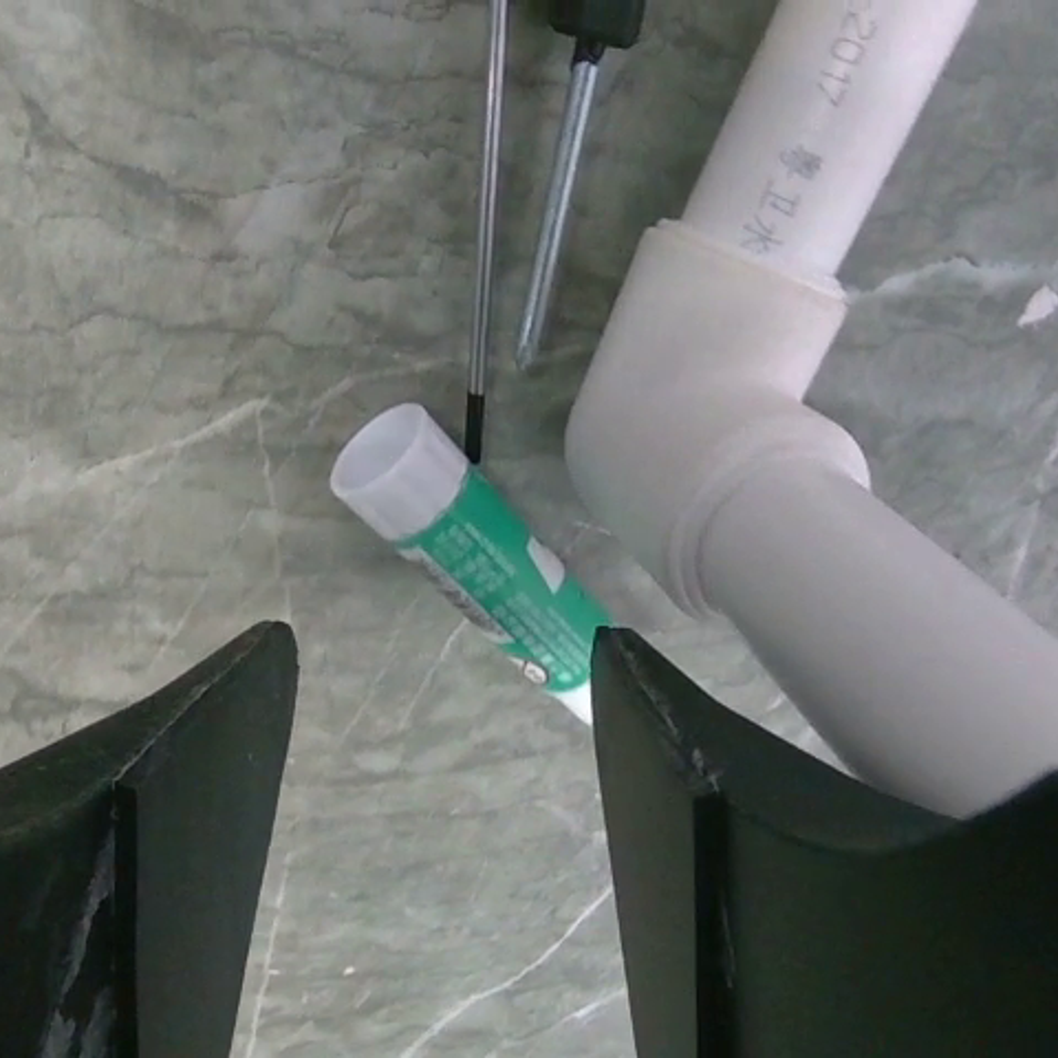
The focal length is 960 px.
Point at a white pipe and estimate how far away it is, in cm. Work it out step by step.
Location: (856, 54)
Edge pixels: (746, 74), (900, 145)
Apparent span = √((900 - 746)² + (145 - 74)²) = 170 px
Real span ≈ 2.4 cm
Depth = focal length × real span / apparent span = 960 × 2.4 / 170 = 13.6 cm
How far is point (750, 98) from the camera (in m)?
0.138
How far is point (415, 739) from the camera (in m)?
0.198
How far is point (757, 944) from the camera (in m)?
0.061
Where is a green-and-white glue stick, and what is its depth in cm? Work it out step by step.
Location: (413, 490)
Edge pixels: (450, 601), (523, 524)
Apparent span = √((523 - 450)² + (601 - 524)²) = 106 px
Real span ≈ 1.8 cm
Depth = focal length × real span / apparent span = 960 × 1.8 / 106 = 16.3 cm
